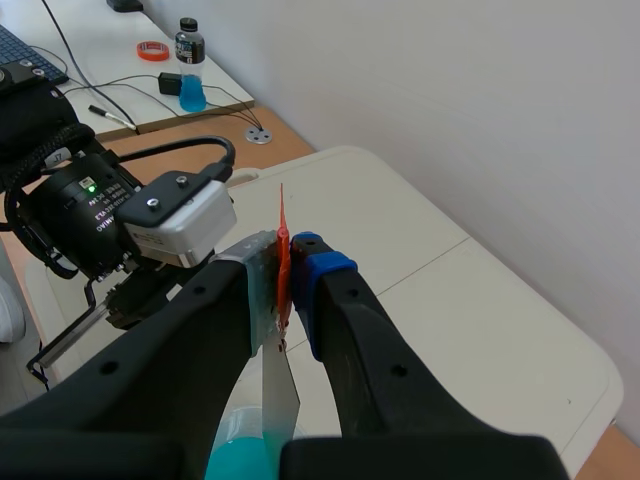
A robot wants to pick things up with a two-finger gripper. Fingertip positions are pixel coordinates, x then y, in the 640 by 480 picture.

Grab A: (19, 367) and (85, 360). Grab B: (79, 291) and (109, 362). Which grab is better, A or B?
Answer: B

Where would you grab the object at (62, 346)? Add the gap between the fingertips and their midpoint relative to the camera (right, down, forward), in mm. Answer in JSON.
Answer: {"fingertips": [[71, 317], [93, 356]], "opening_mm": 33, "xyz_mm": [-152, 62, 242]}

